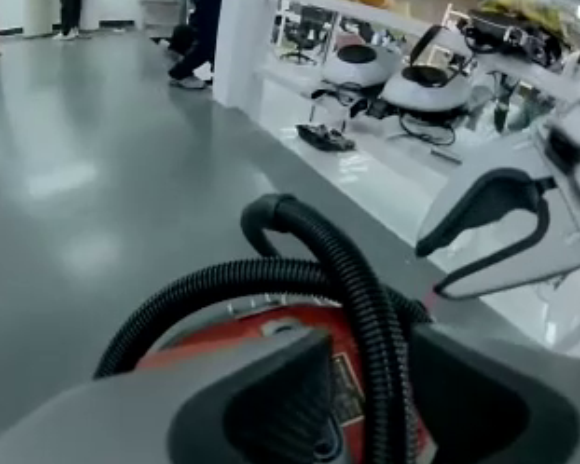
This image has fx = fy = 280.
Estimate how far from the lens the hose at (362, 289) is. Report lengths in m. 0.230 m.
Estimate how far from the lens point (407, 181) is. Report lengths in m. 1.597 m.
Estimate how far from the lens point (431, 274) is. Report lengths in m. 0.908 m.
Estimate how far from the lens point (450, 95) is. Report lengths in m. 0.821 m.
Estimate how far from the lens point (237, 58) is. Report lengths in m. 1.458 m.
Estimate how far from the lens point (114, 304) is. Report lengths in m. 0.717 m.
